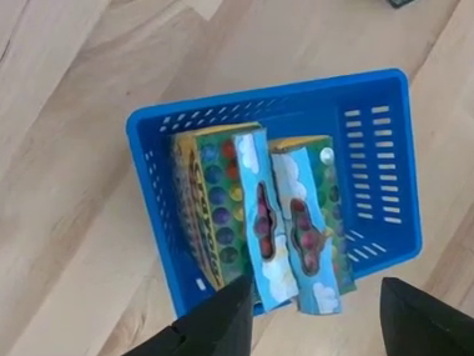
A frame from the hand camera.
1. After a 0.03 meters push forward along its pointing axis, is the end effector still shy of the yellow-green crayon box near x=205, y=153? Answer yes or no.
yes
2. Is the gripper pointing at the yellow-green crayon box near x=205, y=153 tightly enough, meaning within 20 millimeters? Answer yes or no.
no
